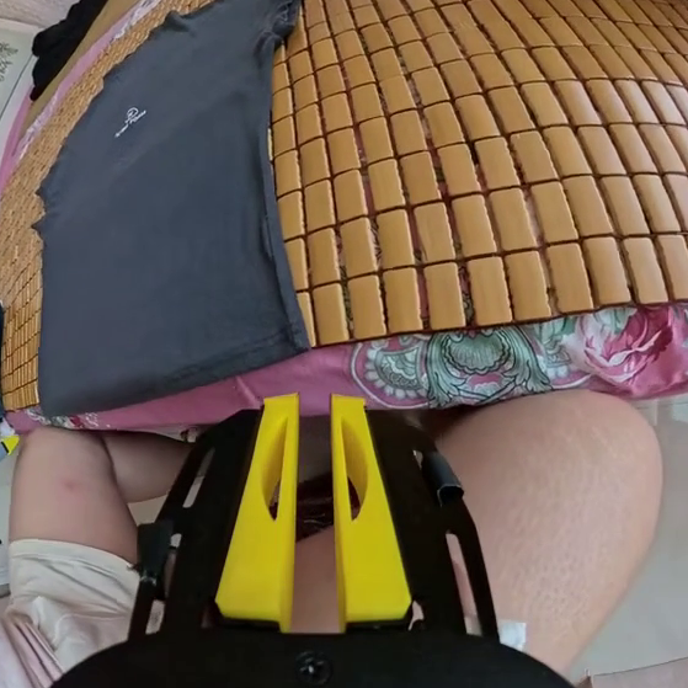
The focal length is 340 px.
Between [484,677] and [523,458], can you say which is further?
[523,458]

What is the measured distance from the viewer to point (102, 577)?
0.862 feet

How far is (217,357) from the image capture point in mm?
250

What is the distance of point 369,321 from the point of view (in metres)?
0.209

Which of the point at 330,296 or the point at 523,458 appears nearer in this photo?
the point at 523,458

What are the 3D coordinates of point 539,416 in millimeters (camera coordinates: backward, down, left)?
(-179, 38, -114)

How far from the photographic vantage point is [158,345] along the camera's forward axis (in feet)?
0.918

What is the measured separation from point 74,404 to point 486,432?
465mm

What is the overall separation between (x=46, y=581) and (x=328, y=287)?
1.431ft

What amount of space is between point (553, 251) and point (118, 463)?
2.055ft

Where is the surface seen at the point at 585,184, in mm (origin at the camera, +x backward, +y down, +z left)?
(-166, -98, -141)

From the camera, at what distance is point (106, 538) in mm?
322

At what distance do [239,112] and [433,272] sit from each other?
0.247 metres

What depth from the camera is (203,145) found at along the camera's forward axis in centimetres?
29.6

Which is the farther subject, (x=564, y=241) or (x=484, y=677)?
(x=564, y=241)

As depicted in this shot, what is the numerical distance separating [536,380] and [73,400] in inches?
19.46

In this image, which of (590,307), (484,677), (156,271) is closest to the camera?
(484,677)

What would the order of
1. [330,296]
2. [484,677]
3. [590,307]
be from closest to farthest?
[484,677], [590,307], [330,296]

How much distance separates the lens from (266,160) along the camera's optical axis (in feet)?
0.829

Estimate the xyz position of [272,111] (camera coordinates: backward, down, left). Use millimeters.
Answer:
(-263, -204, 57)

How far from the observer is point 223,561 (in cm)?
5.7

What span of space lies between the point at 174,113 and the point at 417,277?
365 mm

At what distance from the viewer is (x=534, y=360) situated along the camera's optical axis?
0.185 metres
